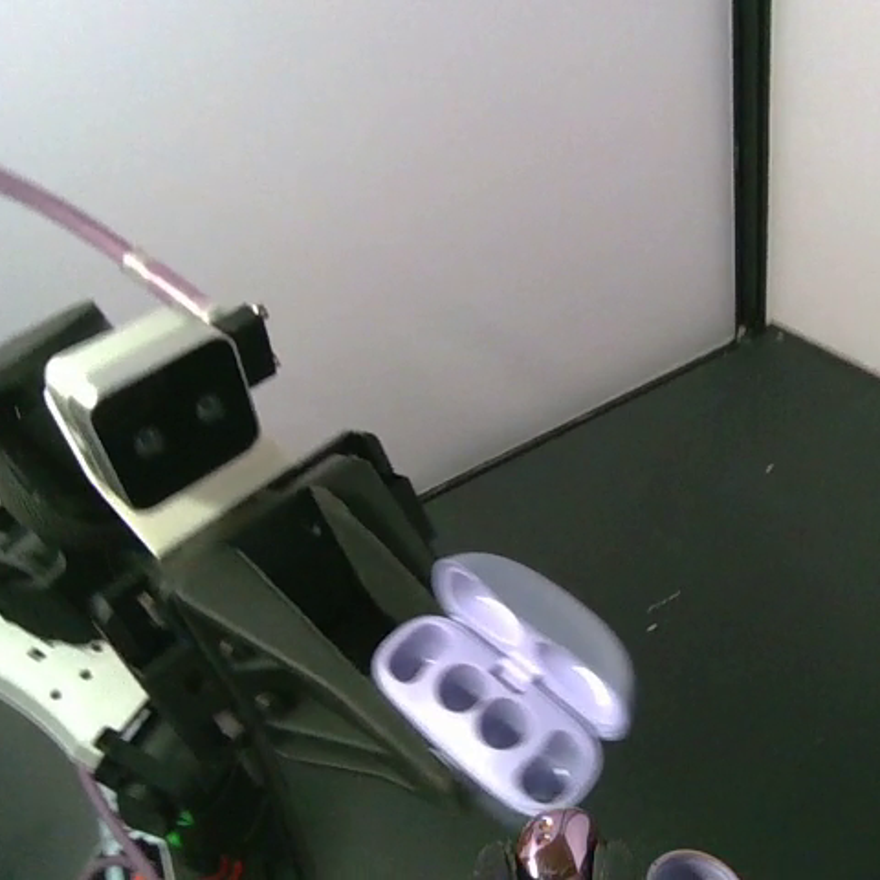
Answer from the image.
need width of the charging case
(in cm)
6 cm.
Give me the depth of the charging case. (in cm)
19 cm.
